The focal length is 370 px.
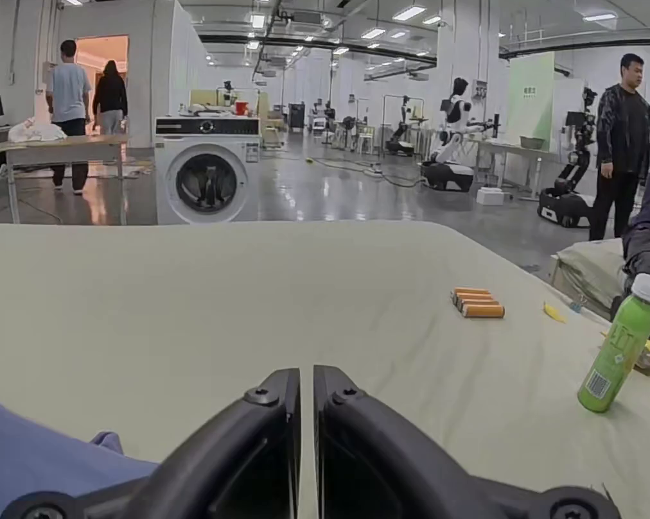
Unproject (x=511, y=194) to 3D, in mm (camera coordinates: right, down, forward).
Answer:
(2572, -839, 4550)

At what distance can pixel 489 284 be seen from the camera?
712 millimetres

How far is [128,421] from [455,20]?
755.1cm

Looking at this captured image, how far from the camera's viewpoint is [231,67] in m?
7.38

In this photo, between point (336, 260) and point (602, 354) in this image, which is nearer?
point (602, 354)

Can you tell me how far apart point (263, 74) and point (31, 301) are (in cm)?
780.8

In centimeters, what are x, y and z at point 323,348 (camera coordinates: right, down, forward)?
(-0.2, 12.2, 49.0)

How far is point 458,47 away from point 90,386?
24.376 ft

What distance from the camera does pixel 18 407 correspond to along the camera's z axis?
29.3cm

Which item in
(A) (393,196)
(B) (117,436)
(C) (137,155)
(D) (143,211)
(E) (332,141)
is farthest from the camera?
(E) (332,141)

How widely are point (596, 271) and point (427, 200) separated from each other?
3.03 m

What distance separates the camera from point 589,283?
3.843ft

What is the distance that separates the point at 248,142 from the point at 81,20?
6.21 metres

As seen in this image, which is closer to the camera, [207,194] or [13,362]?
[13,362]

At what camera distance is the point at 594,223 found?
238.1 cm

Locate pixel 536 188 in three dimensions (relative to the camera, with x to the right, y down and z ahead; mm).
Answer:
(3069, -940, 4649)

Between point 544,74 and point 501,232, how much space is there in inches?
111.76

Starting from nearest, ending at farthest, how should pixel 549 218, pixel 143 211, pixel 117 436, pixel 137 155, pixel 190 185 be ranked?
1. pixel 117 436
2. pixel 190 185
3. pixel 143 211
4. pixel 549 218
5. pixel 137 155

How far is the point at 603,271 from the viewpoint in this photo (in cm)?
115.2

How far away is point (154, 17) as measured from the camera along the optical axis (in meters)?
5.13

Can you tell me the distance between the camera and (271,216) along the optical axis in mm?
3255

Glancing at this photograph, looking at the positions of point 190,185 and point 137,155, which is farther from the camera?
point 137,155

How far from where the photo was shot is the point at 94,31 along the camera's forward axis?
492.5cm
